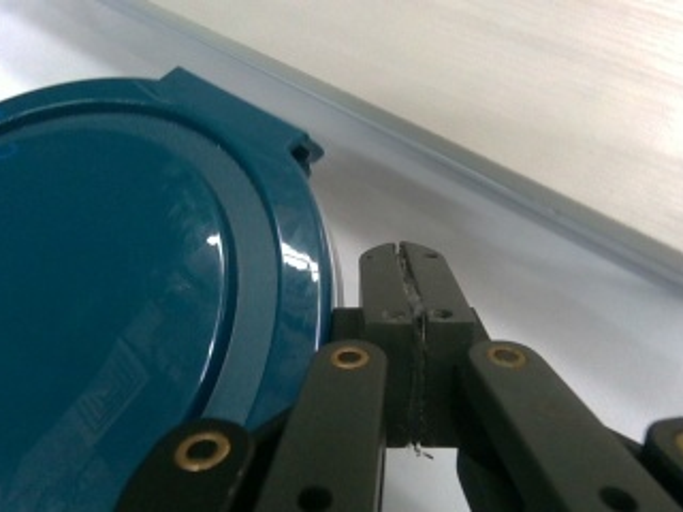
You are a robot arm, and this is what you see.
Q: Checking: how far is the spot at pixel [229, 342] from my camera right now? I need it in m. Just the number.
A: 0.096
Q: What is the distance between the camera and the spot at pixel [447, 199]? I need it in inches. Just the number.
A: 7.0
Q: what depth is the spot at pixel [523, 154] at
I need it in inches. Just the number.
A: 6.6
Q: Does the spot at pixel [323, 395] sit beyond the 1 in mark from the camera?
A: Yes.
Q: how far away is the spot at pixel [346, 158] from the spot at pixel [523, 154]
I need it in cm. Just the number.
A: 7.1
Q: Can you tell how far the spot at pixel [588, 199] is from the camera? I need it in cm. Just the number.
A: 15.2
